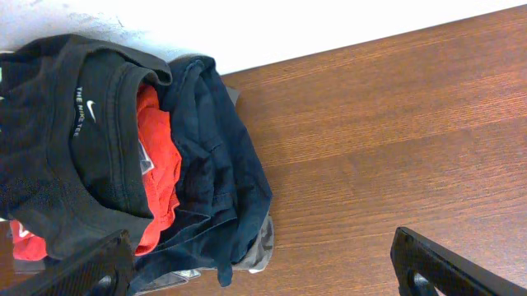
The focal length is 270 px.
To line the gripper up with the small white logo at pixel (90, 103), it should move 14.7 cm to the left and 0.8 cm up.
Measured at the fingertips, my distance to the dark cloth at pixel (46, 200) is 21.9 cm.
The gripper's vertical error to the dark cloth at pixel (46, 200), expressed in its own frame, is 6.3 cm down.
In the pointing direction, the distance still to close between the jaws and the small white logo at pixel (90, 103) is 14.8 cm.
